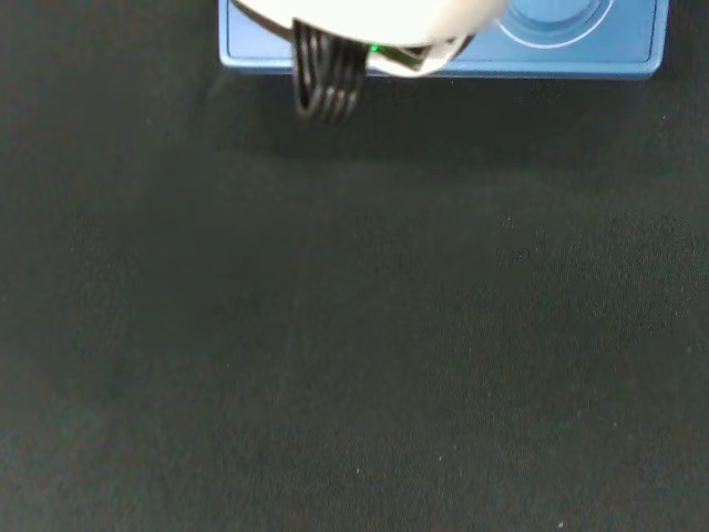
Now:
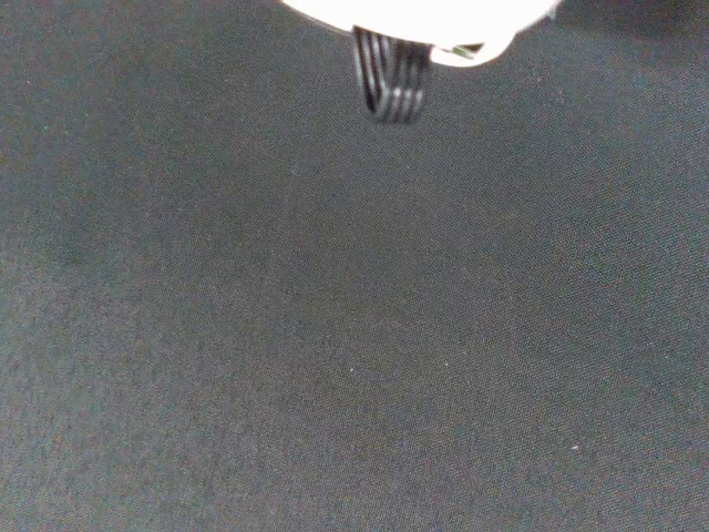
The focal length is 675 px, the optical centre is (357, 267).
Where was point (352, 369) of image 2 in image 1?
[358, 470]
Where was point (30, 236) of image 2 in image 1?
[77, 378]
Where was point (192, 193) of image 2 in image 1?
[212, 328]
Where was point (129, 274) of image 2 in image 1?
[161, 403]
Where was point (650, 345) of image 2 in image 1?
[614, 425]
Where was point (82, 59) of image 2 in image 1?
[118, 227]
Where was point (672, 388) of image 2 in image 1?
[639, 463]
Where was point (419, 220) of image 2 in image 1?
[404, 333]
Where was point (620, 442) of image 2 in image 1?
[600, 517]
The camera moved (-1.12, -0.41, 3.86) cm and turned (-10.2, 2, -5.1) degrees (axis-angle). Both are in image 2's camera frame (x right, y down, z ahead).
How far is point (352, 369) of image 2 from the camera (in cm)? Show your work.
Match in image 1: (358, 470)
Lens distortion: small
Without the rotation = (358, 470) rotated by (10.2, -2, 5.1) degrees = (323, 343)
Parallax in x = 323 − 352 = -29 px
Pixels from centre = 323 − 357 = -34 px
Depth = (focal length × move right − pixels from centre × move ahead) / parallax = (675 × (-1.12) − (-34) × 3.86) / (-29) = (-756 − (-131.24)) / (-29) = -624.76 / (-29) = 21.5 cm
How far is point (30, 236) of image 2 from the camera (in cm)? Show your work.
Match in image 1: (77, 378)
Lens distortion: small
Without the rotation = (77, 378) rotated by (10.2, -2, 5.1) degrees = (48, 231)
Parallax in x = 48 − 30 = 18 px
Pixels from centre = 48 − 357 = -309 px
Depth = (focal length × move right − pixels from centre × move ahead) / parallax = (675 × (-1.12) − (-309) × 3.86) / 18 = (-756 − (-1192.74)) / 18 = 436.74 / 18 = 24.3 cm
